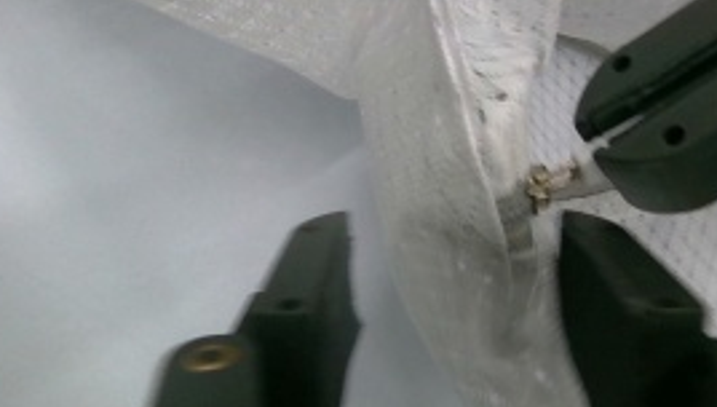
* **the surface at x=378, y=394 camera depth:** 165 millimeters.
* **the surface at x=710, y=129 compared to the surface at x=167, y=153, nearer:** The surface at x=710, y=129.
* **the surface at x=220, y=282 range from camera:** 161 millimeters.
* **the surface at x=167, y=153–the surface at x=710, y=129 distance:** 134 millimeters.
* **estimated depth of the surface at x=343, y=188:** 179 millimeters.
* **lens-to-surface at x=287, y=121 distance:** 179 millimeters.
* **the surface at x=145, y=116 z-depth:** 167 millimeters.
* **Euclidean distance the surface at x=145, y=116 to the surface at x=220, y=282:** 51 millimeters.
